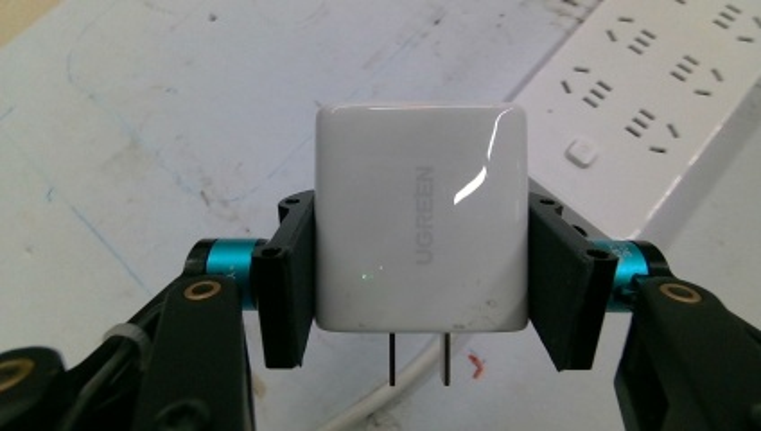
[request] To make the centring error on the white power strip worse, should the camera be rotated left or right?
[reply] Left
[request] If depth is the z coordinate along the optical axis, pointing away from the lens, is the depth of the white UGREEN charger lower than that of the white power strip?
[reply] Yes
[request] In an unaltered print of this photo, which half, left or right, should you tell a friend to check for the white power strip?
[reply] Right
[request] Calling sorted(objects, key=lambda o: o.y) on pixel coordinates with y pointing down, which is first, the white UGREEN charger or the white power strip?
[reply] The white power strip
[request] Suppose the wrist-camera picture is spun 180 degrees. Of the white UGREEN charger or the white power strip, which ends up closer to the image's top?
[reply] The white UGREEN charger
